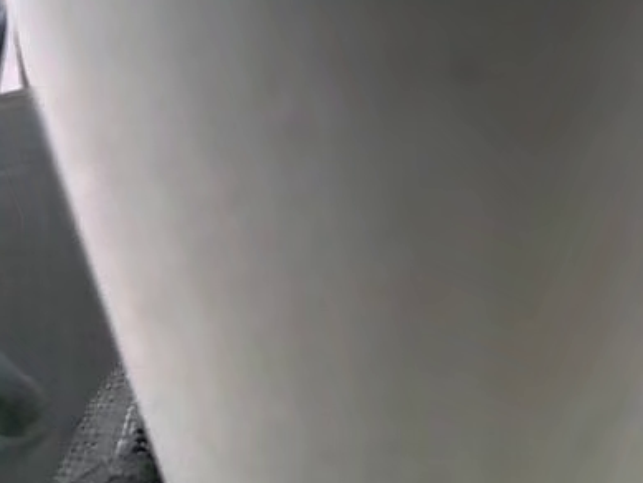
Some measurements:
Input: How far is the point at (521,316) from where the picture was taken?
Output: 1.8 inches
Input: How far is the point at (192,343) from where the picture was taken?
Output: 2.1 inches
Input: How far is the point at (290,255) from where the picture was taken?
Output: 1.8 inches
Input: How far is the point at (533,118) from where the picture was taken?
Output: 1.5 inches
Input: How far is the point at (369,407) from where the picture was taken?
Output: 2.0 inches
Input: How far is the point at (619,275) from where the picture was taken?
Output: 1.8 inches
